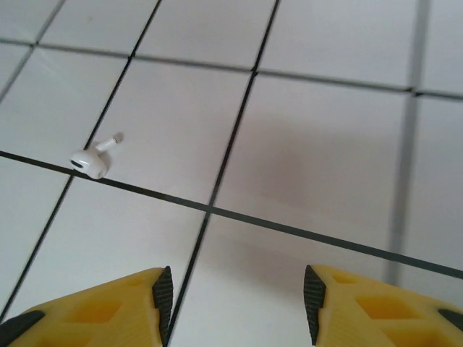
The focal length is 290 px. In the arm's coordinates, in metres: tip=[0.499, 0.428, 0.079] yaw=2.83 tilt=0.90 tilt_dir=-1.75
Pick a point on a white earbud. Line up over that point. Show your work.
White earbud: pixel (95, 161)
Going straight down, the gripper lands at: (257, 290)
Offset right in the image ≈ -0.099 m
Offset up in the image ≈ 0.078 m
Image right, in the arm's axes = (cos(yaw), sin(yaw)) = (cos(2.83), sin(2.83)) = (-0.952, 0.307)
Image up, in the arm's axes = (-sin(yaw), cos(yaw)) = (-0.307, -0.952)
Move = offset right × image right + offset up × image up = -0.099 × (-0.952, 0.307) + 0.078 × (-0.307, -0.952) = (0.070, -0.105) m
Target = tip + move = (0.499, 0.428) + (0.070, -0.105) = (0.569, 0.323) m
Length of the move = √(0.070² + (-0.105)²) = 0.126 m
Lined up before moving (within 0.02 m)? 0.126 ≥ 0.02, so no
